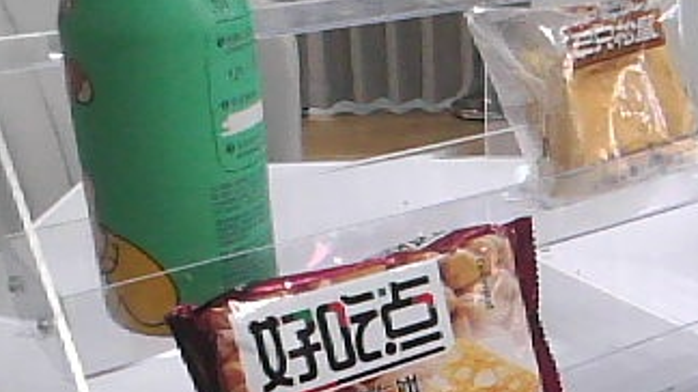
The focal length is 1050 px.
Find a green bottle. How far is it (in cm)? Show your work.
Location: (160, 67)
Edges: (66, 71), (258, 45)
Size in the image = sqrt((258 - 66)^2 + (71 - 45)^2) = 194 px
True size: about 6.5 cm
Distance = focal length * true size / size in the image = 1050 * 6.5 / 194 = 35.2 cm
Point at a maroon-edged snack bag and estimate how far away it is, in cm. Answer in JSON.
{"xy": [375, 360], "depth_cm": 36.6}
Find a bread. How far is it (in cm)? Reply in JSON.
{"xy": [602, 89], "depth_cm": 47.9}
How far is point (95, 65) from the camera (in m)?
0.351
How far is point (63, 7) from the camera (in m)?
0.357
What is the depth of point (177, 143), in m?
0.359
